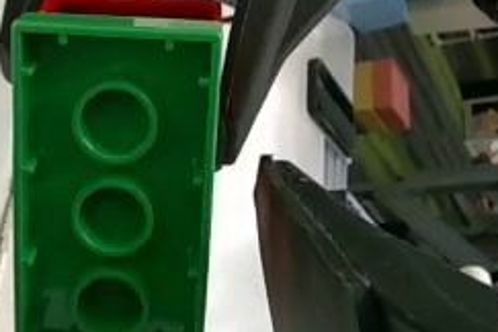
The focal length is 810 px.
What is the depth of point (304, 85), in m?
0.917
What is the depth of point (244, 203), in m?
0.726
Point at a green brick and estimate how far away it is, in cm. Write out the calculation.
Pixel: (115, 95)
Edges: (15, 199), (209, 211)
Size in the image = sqrt((209 - 15)^2 + (211 - 199)^2) = 194 px
True size: about 3.1 cm
Depth = focal length * true size / size in the image = 810 * 3.1 / 194 = 12.9 cm
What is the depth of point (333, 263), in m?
0.094
